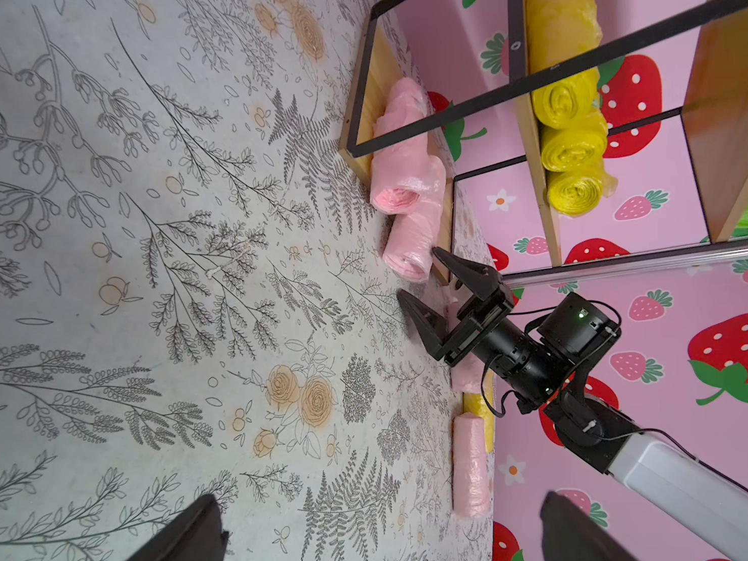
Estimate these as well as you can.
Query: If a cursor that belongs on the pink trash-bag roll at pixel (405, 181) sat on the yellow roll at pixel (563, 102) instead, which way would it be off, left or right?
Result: Right.
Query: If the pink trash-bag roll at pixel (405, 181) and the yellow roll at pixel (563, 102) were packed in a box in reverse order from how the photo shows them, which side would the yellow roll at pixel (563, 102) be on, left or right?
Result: Left.
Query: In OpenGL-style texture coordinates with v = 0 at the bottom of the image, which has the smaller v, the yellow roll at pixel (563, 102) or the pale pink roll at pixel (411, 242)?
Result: The pale pink roll.
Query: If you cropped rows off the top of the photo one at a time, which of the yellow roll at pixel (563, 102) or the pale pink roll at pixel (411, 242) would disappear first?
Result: The yellow roll.
